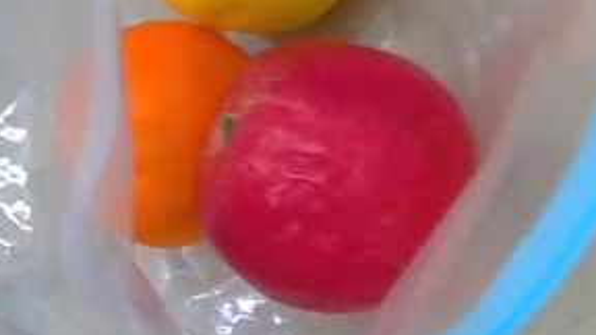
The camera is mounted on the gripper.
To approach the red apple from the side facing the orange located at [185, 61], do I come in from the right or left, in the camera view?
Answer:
left
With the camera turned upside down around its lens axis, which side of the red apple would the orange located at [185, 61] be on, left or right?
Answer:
right
